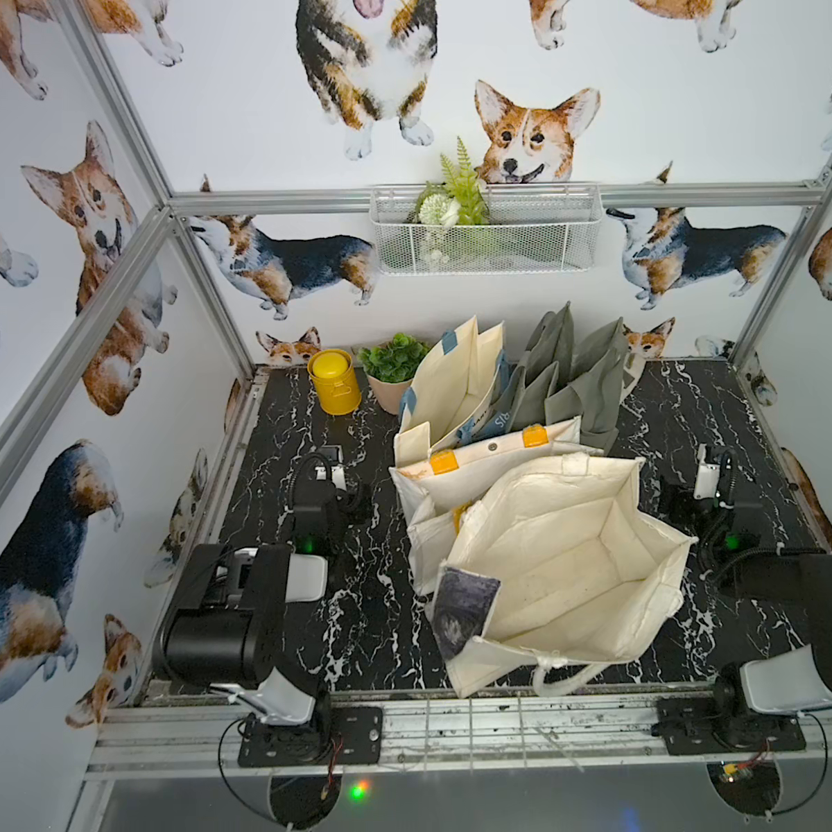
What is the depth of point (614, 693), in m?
0.806
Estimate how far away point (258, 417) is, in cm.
115.4
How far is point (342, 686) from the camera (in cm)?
79.9
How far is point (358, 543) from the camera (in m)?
0.952
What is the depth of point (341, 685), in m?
0.799
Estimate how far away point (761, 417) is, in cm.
120.1
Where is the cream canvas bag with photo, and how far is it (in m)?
(563, 570), 0.910 m
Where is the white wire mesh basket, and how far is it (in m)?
(435, 229), 0.856 m
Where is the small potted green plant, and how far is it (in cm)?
(390, 365), 104.6 cm
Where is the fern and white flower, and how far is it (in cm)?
(464, 200), 83.6 cm
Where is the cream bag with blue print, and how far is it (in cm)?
(460, 382), 109.4 cm
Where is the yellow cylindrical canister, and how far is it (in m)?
(332, 370), 1.070 m
